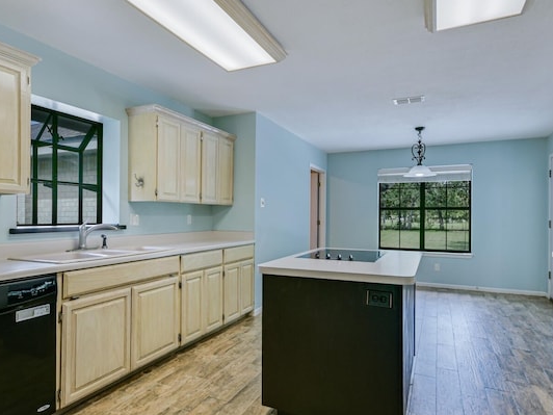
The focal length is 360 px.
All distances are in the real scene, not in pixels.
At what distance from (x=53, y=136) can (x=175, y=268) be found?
1426mm

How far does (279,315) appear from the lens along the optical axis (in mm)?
2089

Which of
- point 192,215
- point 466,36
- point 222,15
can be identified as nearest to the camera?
point 222,15

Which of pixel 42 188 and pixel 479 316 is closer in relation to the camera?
pixel 42 188

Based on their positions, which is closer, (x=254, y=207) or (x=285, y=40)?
(x=285, y=40)

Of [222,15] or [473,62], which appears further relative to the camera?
[473,62]

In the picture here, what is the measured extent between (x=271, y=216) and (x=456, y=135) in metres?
3.06

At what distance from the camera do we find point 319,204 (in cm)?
678

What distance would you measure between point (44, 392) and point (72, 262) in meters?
0.71

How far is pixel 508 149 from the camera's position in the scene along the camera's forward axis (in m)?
5.71

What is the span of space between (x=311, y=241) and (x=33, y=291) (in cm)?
523

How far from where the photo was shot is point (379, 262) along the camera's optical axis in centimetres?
232

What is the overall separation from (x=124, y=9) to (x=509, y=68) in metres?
2.89

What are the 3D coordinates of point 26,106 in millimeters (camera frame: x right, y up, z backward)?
(-1496, 601, -2108)

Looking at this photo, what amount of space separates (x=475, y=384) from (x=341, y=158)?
4723 millimetres

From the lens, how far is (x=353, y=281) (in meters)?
1.90

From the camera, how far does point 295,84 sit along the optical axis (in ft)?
11.0

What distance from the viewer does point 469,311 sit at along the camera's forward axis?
458 cm

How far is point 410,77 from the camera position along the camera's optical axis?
320 cm

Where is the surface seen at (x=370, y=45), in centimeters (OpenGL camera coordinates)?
(66, 114, -259)

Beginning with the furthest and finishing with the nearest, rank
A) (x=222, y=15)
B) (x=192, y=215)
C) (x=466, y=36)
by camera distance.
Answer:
(x=192, y=215), (x=466, y=36), (x=222, y=15)

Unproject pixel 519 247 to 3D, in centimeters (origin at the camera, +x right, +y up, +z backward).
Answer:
(368, -61, -563)

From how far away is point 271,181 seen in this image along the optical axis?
464 centimetres
